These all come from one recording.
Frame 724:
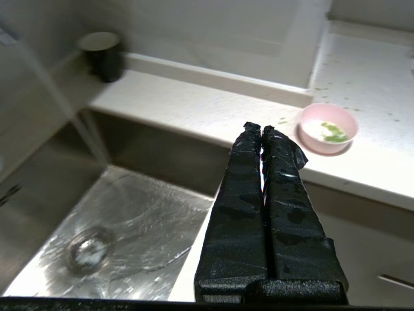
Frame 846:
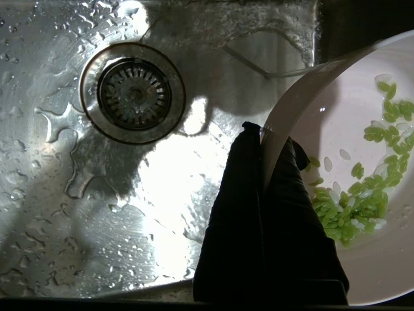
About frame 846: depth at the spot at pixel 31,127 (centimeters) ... 31.7
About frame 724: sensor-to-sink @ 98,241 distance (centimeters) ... 69.3
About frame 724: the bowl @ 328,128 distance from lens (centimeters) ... 59.7
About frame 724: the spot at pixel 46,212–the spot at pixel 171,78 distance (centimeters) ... 43.5
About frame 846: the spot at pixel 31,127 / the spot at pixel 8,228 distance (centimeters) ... 12.4
